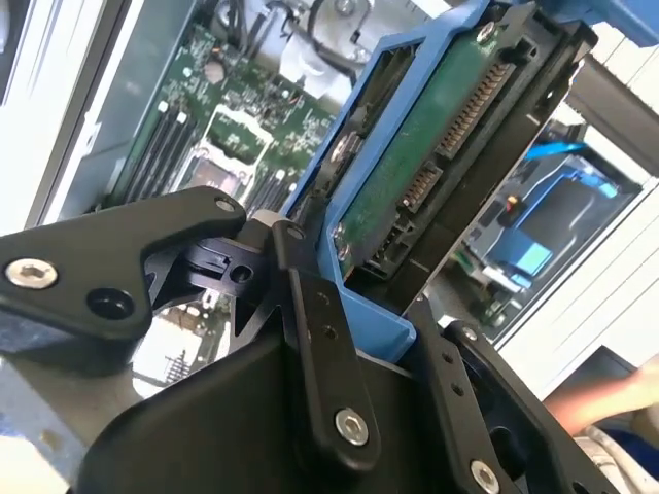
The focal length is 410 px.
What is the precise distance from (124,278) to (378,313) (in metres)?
0.059

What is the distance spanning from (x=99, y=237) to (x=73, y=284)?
0.54 inches

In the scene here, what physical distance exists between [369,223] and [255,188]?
367mm

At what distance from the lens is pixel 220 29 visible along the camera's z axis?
41.0 cm

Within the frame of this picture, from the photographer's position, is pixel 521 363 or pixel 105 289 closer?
pixel 105 289

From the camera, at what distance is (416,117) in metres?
0.117

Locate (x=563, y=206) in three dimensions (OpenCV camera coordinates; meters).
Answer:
(0.233, -0.044, 0.403)

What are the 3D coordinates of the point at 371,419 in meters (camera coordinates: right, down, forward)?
(0.007, 0.027, 0.065)

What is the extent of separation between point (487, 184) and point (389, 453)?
69 millimetres

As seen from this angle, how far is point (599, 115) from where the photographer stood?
0.305 metres

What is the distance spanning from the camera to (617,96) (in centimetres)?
30.2

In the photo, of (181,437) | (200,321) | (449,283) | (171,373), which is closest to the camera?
(181,437)

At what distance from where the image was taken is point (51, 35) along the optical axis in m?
0.417

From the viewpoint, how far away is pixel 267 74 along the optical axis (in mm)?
421

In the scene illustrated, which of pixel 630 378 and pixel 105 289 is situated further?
pixel 630 378

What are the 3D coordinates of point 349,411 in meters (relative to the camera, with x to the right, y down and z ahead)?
(0.003, 0.026, 0.065)

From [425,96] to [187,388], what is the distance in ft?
0.322

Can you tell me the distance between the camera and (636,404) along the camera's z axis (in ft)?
2.671

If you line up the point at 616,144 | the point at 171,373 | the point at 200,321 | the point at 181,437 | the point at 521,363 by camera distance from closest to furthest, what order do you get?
1. the point at 181,437
2. the point at 616,144
3. the point at 200,321
4. the point at 171,373
5. the point at 521,363

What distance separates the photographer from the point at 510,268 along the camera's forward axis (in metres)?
0.378

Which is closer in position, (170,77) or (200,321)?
(170,77)

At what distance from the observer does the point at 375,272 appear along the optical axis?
0.114m

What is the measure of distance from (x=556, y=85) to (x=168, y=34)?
1.198 feet
